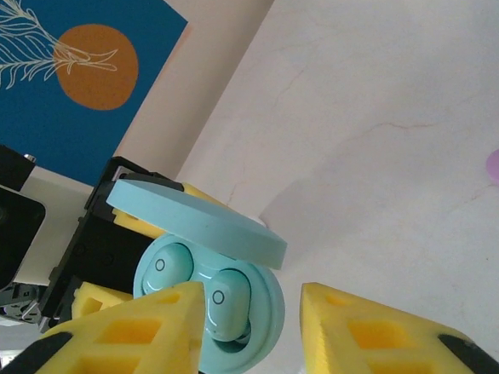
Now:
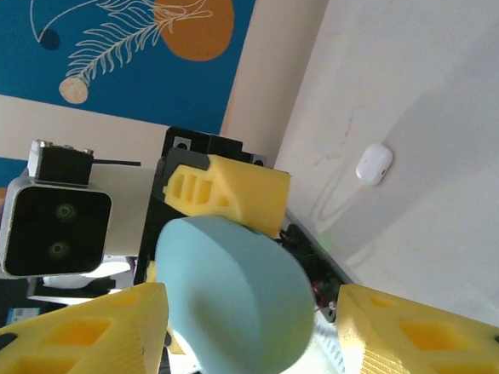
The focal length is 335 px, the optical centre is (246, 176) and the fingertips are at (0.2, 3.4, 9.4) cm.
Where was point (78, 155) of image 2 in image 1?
[20, 158]
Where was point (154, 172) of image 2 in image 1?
[88, 197]
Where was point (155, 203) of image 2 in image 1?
[92, 225]
